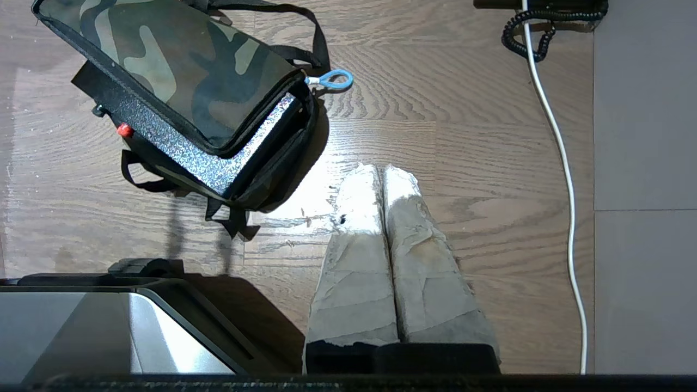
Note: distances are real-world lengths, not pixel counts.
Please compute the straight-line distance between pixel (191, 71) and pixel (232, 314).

39.8 cm

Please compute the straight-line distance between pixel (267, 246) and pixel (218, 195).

16.9 cm

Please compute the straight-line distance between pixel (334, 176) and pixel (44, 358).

43.9 cm

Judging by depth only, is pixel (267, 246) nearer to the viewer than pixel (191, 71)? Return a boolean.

false

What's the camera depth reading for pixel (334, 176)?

62.0 cm

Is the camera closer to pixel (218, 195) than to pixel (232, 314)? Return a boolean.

true

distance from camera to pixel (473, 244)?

61.2 cm

